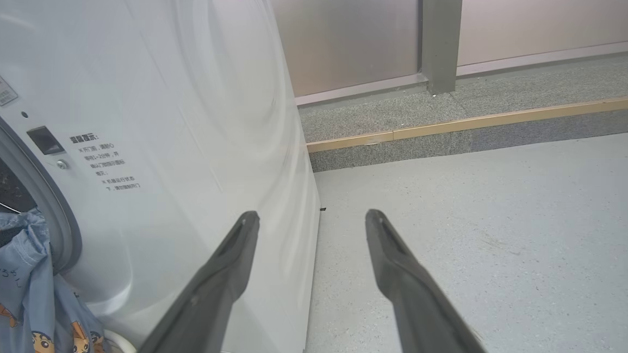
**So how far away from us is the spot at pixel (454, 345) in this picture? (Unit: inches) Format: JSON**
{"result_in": 2.4}

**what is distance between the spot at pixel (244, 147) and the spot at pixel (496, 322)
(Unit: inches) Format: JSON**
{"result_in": 20.7}

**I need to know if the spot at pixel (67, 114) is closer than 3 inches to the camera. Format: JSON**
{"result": false}

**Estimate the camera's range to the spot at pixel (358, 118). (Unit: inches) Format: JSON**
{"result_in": 38.8}

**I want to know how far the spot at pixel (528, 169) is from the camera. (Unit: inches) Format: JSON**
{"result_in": 30.1}

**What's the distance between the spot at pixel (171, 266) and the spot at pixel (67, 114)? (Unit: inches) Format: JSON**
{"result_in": 6.3}

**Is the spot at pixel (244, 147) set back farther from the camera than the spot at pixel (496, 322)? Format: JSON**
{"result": false}

